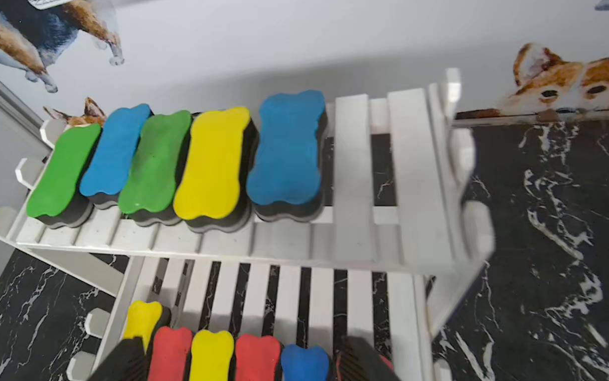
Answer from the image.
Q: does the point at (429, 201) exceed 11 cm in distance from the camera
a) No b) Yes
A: b
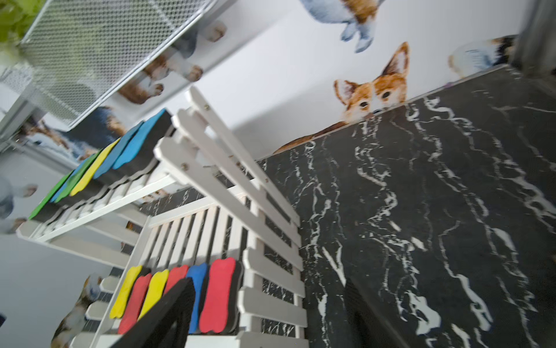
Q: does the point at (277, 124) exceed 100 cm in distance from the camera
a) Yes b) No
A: b
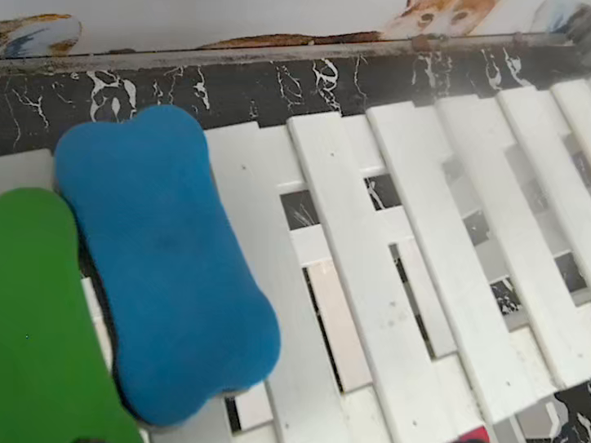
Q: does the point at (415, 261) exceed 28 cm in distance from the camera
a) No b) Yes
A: a
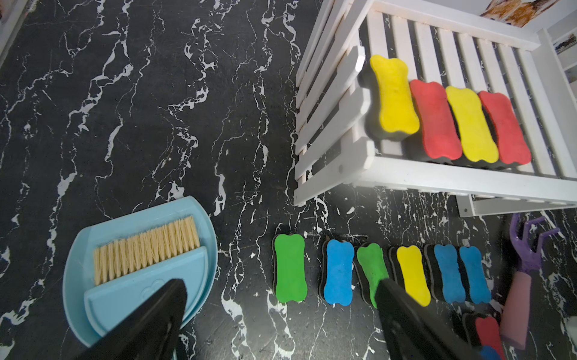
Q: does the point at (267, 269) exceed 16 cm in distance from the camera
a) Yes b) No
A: a
